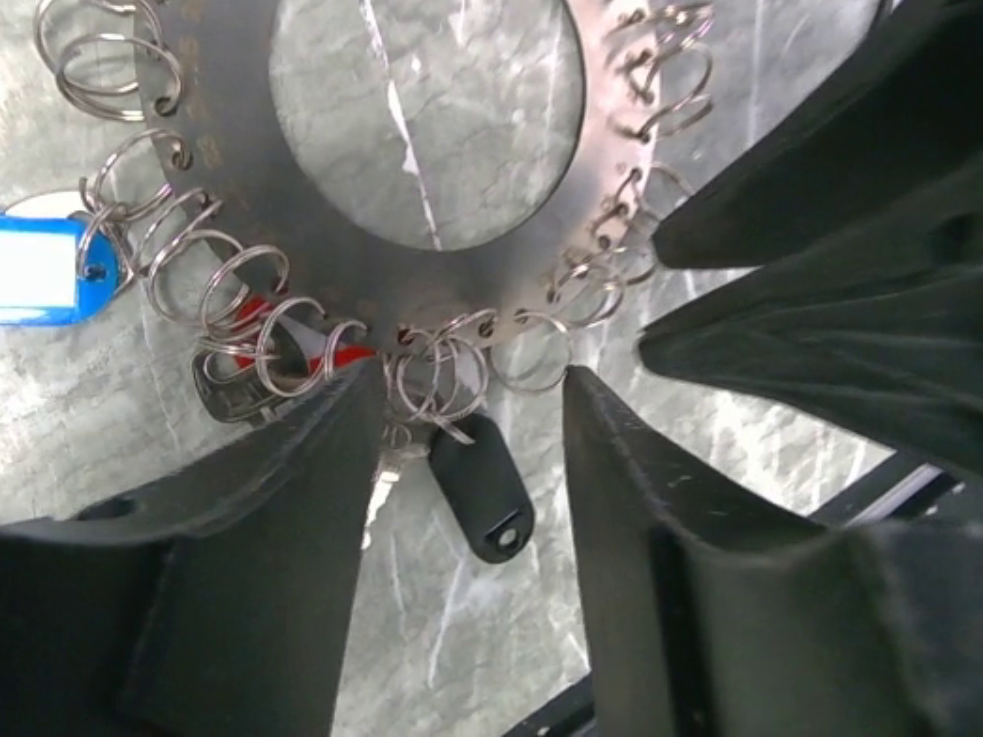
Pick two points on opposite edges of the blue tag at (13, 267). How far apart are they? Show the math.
True span ≈ 2.2 cm
Endpoints: (13, 215), (13, 326)
Span in the image = 326 − 215 = 111 px
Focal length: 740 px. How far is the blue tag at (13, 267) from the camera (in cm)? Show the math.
Depth = focal length × true span ÷ span in the image = 740 × 2.2 ÷ 111 = 14.7 cm
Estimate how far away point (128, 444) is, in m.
0.161
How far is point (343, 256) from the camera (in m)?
0.179
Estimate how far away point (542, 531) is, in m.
0.219
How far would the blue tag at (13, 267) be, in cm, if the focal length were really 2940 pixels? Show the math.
Depth = focal length × true span ÷ span in the image = 2940 × 2.2 ÷ 111 = 58.3 cm
